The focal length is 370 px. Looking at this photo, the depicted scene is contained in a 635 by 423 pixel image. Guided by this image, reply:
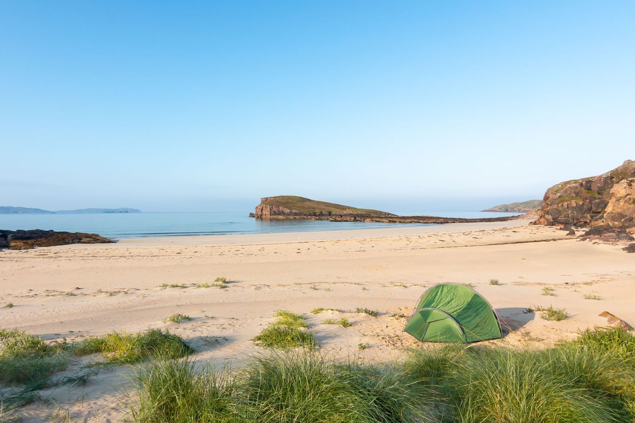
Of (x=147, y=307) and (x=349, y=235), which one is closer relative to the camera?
(x=147, y=307)

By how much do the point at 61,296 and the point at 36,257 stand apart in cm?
1620

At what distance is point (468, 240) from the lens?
37371mm

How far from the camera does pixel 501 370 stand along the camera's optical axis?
5.04m

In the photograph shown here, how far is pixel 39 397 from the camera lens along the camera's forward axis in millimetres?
4930

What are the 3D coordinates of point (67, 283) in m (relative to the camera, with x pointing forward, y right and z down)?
(17.22, -12.16, 3.52)

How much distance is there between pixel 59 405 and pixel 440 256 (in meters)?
25.3

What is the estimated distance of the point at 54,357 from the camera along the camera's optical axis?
657 centimetres

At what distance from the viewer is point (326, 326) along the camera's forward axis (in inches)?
402

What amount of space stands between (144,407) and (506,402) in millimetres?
4279

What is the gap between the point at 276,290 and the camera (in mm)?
15872

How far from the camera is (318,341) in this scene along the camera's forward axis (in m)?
8.73

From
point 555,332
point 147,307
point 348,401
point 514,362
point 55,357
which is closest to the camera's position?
point 348,401

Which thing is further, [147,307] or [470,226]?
[470,226]

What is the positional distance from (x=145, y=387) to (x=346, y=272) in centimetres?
1680

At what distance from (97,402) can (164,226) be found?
202 feet

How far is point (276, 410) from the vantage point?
13.3 feet

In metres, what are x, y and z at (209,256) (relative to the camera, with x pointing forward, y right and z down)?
(27.20, -8.18, 3.40)

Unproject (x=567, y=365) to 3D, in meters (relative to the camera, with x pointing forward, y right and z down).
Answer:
(5.38, 3.49, 2.16)

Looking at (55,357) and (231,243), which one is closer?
(55,357)

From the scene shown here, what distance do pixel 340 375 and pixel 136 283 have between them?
15.9 meters

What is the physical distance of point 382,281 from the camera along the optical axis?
18.3 m

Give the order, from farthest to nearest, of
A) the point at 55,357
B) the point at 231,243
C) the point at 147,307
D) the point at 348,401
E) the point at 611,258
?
the point at 231,243
the point at 611,258
the point at 147,307
the point at 55,357
the point at 348,401
